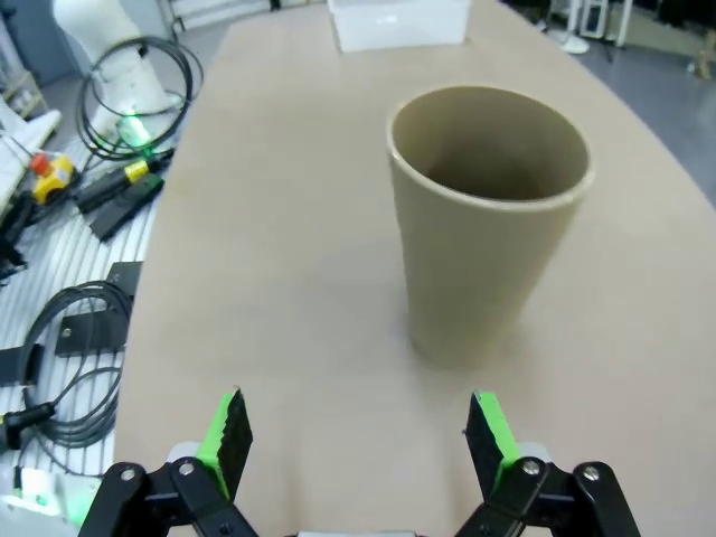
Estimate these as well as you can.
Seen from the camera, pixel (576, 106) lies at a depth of 17.0 in.
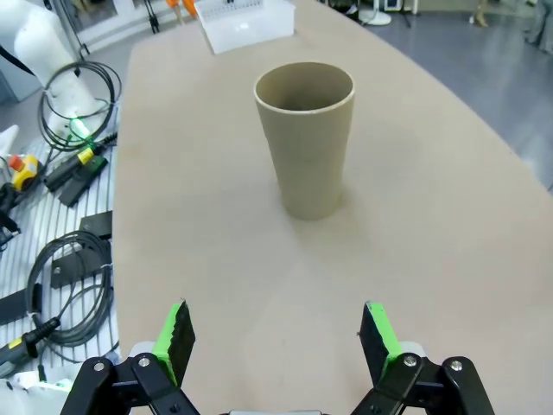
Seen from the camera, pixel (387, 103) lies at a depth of 18.5 in.
